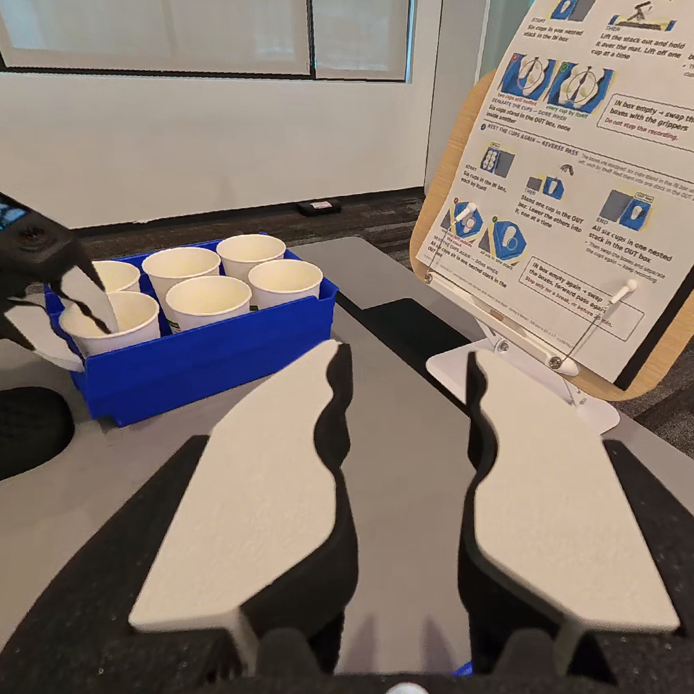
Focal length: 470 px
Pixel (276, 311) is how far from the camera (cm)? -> 56.6 cm.
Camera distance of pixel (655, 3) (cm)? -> 39.3 cm.
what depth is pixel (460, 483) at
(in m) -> 0.465 m.
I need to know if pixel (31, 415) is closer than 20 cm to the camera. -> No.
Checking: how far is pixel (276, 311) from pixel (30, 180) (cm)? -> 265.6 cm.
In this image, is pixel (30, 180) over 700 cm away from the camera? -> No.
